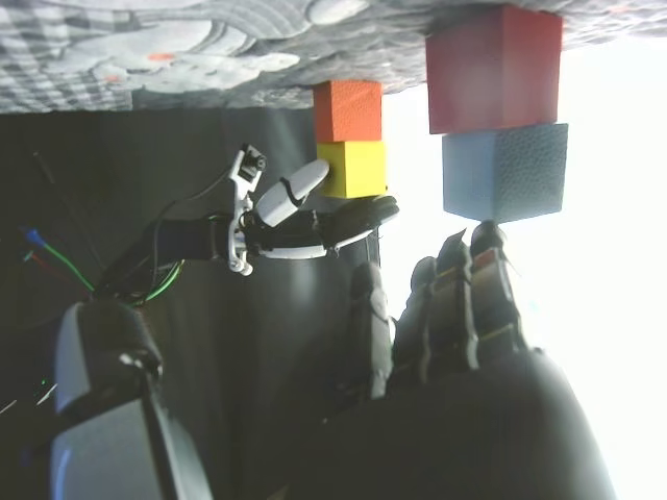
**Question:** distance camera the point at 541,143
(in mm) No need to be exact. Answer in JSON.
**Answer:** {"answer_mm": 200}

**Question:** Looking at this photo, what's the depth of the point at 551,167, in mm? No need to be exact. Answer in JSON.
**Answer:** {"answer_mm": 206}

